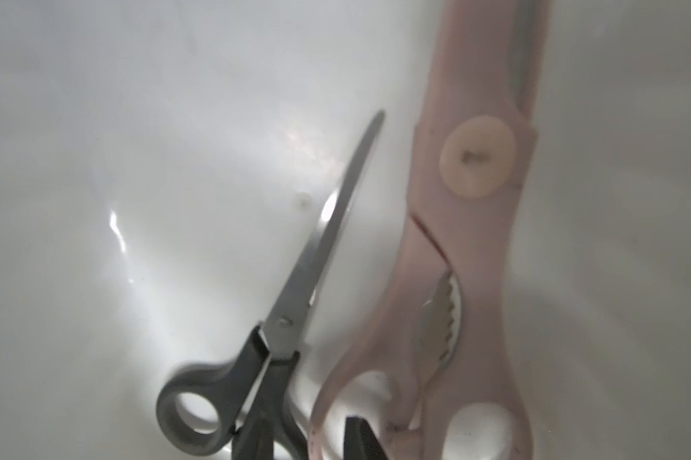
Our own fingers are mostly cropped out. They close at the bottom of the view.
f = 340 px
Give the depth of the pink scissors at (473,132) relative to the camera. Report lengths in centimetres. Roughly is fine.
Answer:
~8 centimetres
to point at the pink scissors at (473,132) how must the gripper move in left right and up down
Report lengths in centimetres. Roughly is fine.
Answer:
4 centimetres right, 7 centimetres up
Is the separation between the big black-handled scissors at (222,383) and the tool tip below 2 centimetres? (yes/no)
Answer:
no
